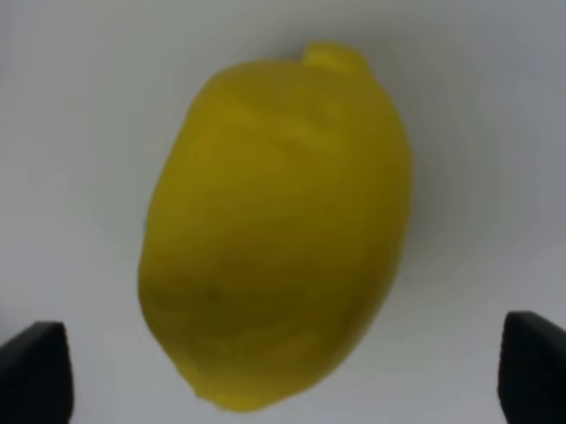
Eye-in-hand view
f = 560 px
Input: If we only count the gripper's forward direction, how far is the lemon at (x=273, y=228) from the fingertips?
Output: 0.2 inches.
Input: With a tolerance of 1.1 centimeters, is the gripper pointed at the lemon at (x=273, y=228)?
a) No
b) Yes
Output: a)
